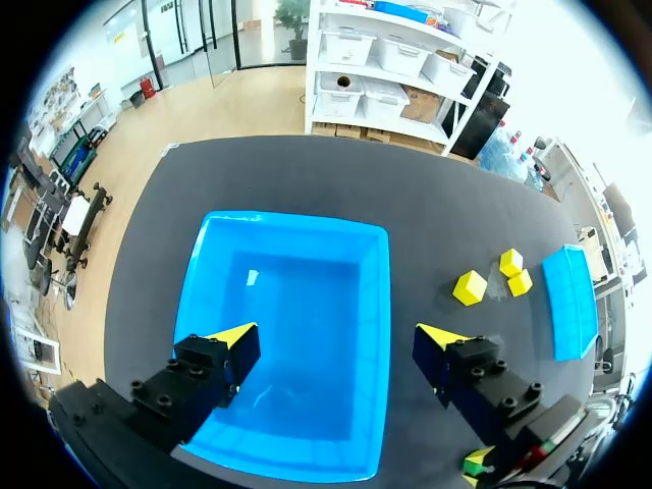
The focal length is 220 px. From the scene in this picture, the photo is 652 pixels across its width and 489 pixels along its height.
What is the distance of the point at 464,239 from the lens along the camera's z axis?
0.28 metres

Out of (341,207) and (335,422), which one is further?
(341,207)

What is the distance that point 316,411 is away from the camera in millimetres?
176

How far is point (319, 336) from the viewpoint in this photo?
21.1cm

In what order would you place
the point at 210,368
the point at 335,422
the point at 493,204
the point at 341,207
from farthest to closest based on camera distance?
1. the point at 493,204
2. the point at 341,207
3. the point at 335,422
4. the point at 210,368

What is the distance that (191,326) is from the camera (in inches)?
5.74

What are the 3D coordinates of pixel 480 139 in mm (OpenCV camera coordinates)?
(1288, -983, 1402)

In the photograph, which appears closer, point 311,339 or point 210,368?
point 210,368

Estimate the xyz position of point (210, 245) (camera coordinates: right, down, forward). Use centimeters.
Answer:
(-12.1, -0.4, 18.2)

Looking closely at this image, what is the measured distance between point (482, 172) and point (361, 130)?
4.259 ft

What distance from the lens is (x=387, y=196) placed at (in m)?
0.30

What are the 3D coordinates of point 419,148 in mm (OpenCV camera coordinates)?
(671, -813, 1496)

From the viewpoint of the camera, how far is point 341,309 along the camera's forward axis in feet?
0.74

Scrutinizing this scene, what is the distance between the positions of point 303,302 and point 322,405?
0.12 meters

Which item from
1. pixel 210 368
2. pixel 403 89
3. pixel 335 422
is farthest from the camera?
pixel 403 89

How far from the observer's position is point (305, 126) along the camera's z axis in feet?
4.69

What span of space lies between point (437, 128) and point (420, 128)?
0.673 feet

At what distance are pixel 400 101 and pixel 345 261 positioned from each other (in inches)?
55.53

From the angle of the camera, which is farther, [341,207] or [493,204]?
[493,204]

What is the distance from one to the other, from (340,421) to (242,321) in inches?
5.98

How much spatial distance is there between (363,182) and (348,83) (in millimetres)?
1148

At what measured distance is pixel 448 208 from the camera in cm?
30.6

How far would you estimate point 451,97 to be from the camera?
1.00m
